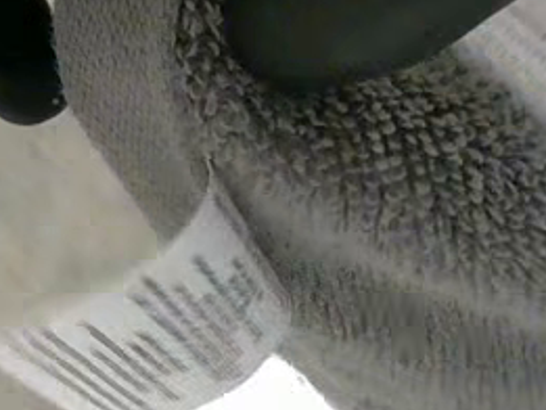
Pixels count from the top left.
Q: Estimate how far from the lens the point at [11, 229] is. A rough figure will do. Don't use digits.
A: six hundred forty-three millimetres
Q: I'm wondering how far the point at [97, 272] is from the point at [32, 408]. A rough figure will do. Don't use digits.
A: one hundred twenty-three millimetres
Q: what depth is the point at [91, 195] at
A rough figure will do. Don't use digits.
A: six hundred sixty-six millimetres
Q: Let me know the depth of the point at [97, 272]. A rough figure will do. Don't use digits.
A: six hundred seventy-eight millimetres
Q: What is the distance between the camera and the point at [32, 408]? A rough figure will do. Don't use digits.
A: six hundred seventy-one millimetres
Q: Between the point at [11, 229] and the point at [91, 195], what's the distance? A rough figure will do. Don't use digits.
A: seventy millimetres
